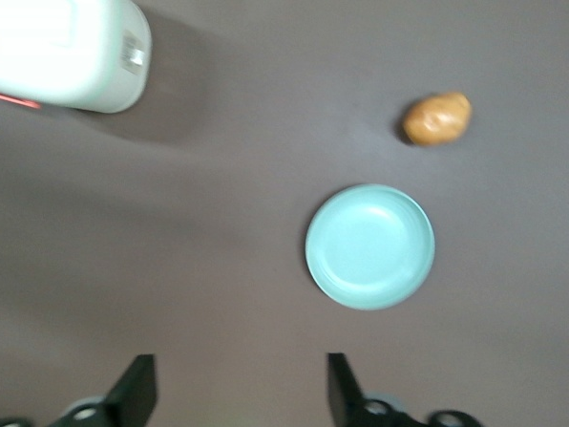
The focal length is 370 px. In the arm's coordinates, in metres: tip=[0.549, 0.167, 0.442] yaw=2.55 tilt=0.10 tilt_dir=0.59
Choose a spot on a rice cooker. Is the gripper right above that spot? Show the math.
Rice cooker: at (54, 53)
Spot straight below the gripper: (272, 203)
Gap right in the picture ≈ -0.221 m
Gap up in the picture ≈ 0.188 m
Picture right, in the arm's axes = (cos(yaw), sin(yaw)) = (cos(2.55), sin(2.55)) = (-0.830, 0.558)
Picture up, in the arm's axes = (-sin(yaw), cos(yaw)) = (-0.558, -0.830)
Move = gap right × picture right + gap up × picture up = -0.221 × (-0.830, 0.558) + 0.188 × (-0.558, -0.830) = (0.079, -0.279) m
Target = tip + move = (0.549, 0.167) + (0.079, -0.279) = (0.628, -0.112) m
Length of the move = √(0.079² + (-0.279)²) = 0.290 m
Lined up (within 0.02 m)? 0.290 ≥ 0.02, so no
